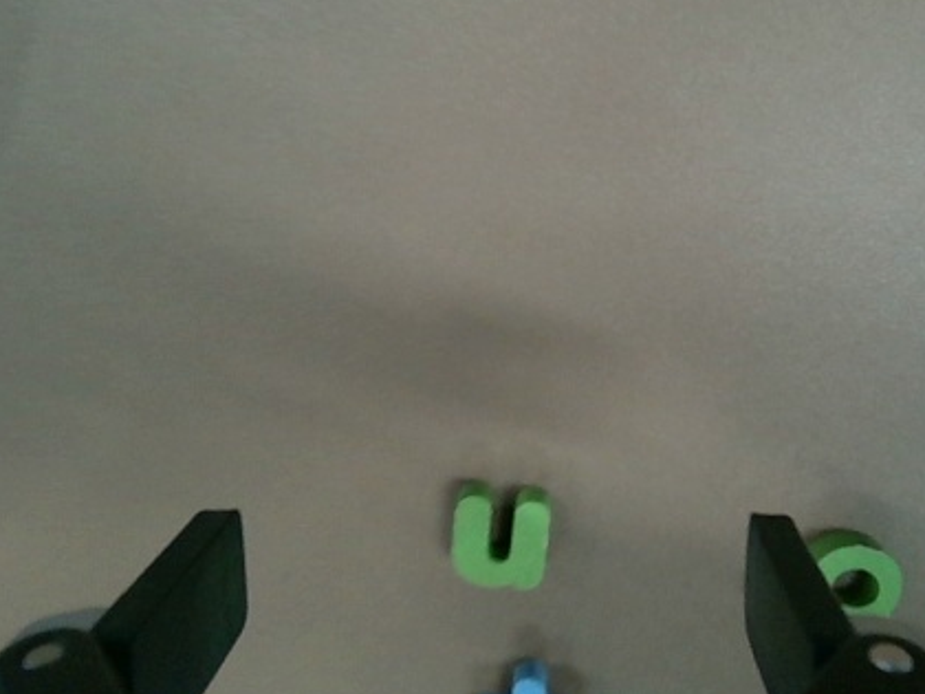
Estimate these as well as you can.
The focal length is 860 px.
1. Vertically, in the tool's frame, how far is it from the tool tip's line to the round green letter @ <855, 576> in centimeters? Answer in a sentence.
The gripper's vertical error to the round green letter @ <855, 576>, expressed in its own frame, is 2.9 centimeters down.
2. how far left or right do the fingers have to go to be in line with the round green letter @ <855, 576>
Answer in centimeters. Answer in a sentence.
The left-right offset of the round green letter @ <855, 576> with respect to the end effector is 8.9 centimeters right.
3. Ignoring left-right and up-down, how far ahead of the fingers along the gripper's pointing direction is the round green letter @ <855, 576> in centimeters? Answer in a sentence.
The gripper's remaining advance to be level with the round green letter @ <855, 576> is 5.3 centimeters.
